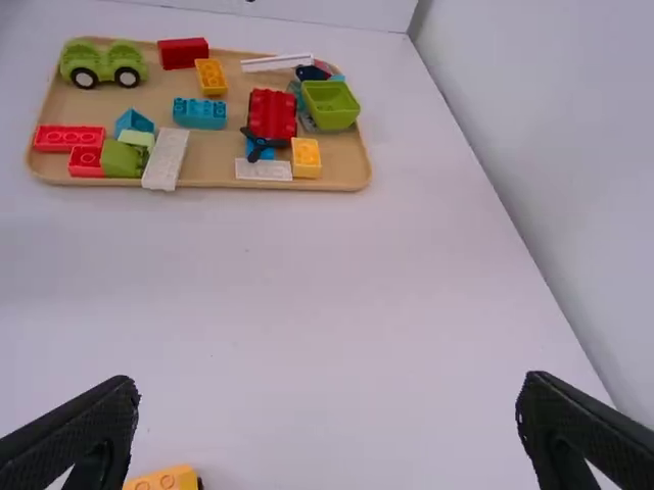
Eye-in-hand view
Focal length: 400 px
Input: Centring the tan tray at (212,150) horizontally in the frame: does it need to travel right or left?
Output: right
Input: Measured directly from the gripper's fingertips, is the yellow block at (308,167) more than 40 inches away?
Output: no
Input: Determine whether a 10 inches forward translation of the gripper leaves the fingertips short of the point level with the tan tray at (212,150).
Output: yes
